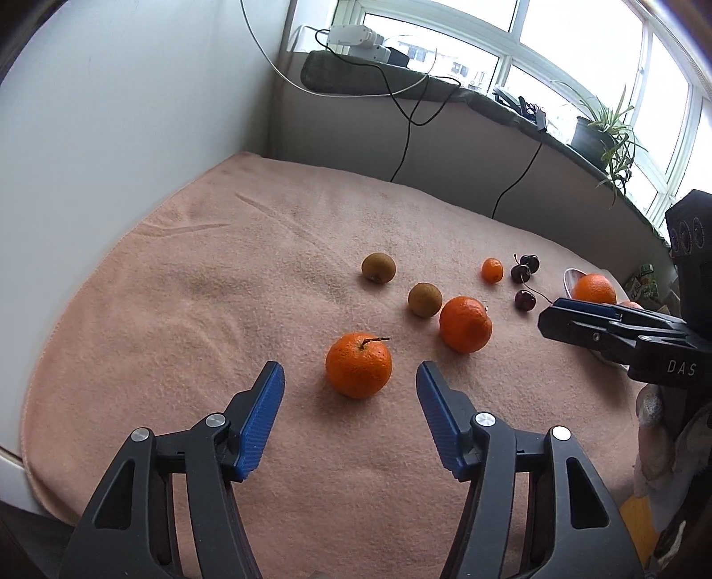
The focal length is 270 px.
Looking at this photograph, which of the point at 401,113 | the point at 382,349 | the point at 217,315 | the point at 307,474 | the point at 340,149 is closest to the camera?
the point at 307,474

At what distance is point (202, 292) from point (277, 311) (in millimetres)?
59

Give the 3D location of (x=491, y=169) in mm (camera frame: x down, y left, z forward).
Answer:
(-261, -290, 464)

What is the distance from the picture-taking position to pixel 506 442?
6.2 centimetres

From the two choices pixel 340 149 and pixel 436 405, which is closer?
pixel 436 405

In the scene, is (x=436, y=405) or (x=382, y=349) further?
(x=382, y=349)

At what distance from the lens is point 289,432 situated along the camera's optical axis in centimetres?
12.8

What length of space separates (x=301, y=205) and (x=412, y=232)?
127mm

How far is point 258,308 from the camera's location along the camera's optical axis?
181 millimetres

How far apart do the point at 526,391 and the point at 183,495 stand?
0.781 ft

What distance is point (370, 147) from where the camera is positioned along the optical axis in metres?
0.474

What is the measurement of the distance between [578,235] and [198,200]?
0.815 metres

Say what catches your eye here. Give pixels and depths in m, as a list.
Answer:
- pink blanket (187, 312): 0.164 m
- small orange (358, 364): 0.140 m

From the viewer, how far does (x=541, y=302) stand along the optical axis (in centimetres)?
26.8

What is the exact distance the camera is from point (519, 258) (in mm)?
327

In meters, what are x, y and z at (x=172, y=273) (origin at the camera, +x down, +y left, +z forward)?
(-0.018, 0.139, 0.181)

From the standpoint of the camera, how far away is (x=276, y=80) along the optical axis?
1.299ft

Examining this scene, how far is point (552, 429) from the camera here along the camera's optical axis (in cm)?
6.3
